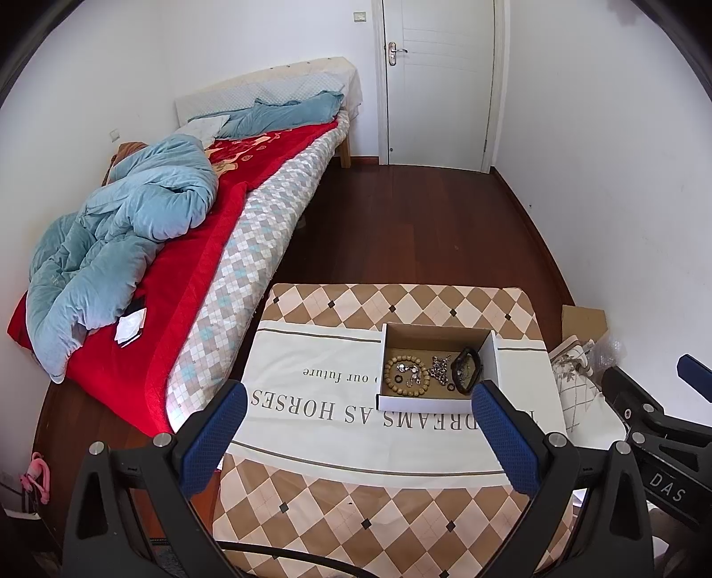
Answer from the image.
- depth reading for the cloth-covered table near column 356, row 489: 12.7 inches
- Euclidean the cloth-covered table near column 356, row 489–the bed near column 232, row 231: 26.7 inches
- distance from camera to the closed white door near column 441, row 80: 55.9 inches
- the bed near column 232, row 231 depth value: 26.8 inches
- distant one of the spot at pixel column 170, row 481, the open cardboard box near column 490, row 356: The open cardboard box near column 490, row 356
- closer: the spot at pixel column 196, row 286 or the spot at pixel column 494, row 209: The spot at pixel column 196, row 286
